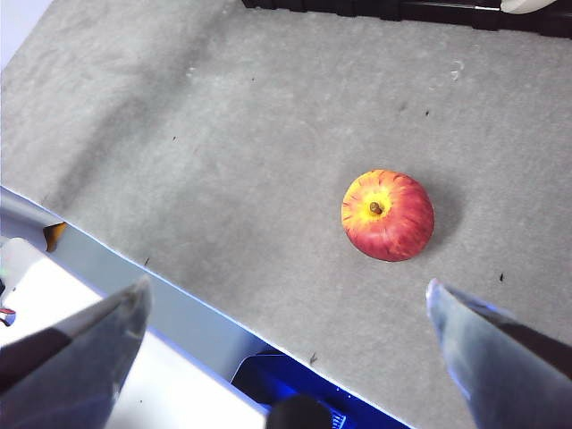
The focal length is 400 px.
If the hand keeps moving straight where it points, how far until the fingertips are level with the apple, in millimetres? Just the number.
161
